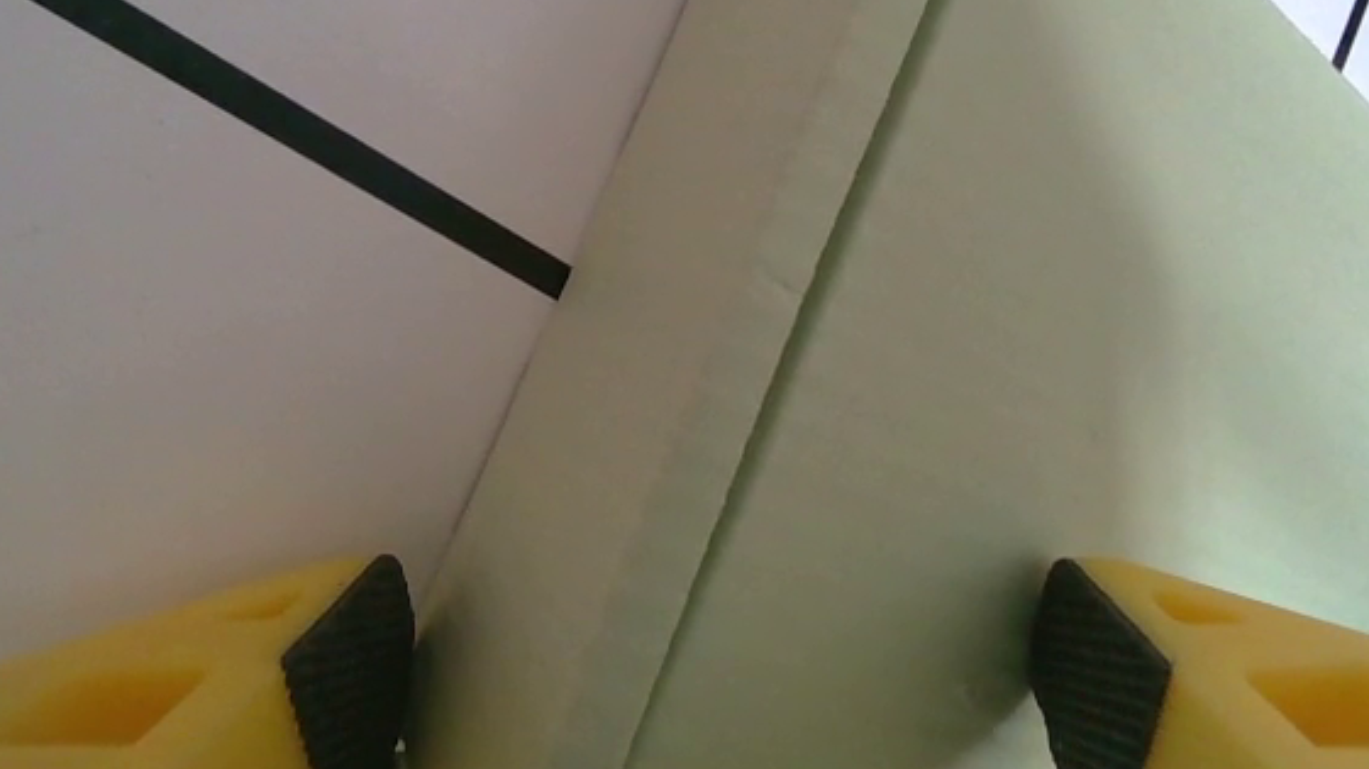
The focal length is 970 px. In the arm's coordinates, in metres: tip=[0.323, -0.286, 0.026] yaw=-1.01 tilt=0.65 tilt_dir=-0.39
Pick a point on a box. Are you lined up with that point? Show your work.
Box: pixel (1031, 277)
Going straight down, the gripper lands at: (725, 606)
Offset right in the picture ≈ 0.023 m
Offset up in the picture ≈ 0.033 m
Picture right, in the arm's axes = (cos(yaw), sin(yaw)) = (cos(-1.01), sin(-1.01)) = (0.532, -0.847)
Picture up, in the arm's axes = (-sin(yaw), cos(yaw)) = (0.847, 0.532)
Move = offset right × picture right + offset up × picture up = 0.023 × (0.532, -0.847) + 0.033 × (0.847, 0.532) = (0.040, -0.002) m
New position = tip + move = (0.323, -0.286) + (0.040, -0.002) = (0.363, -0.288) m
Distance to move = √(0.040² + (-0.002)²) = 0.040 m
Lined up (within 0.02 m)? 0.040 ≥ 0.02, so no
